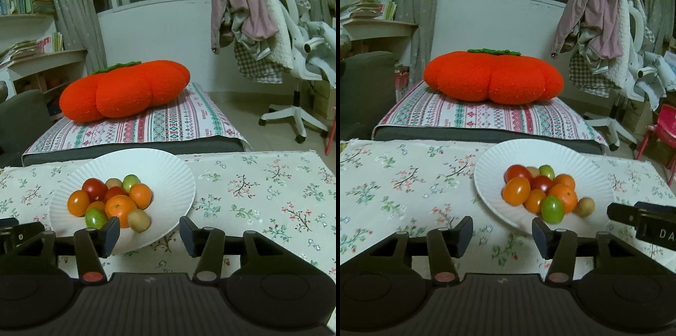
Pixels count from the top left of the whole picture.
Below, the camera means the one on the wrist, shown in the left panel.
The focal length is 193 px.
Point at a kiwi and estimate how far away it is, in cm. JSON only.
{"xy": [139, 220], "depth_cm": 21.2}
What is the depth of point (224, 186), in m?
0.296
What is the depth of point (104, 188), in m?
0.282
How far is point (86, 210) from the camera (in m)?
0.236
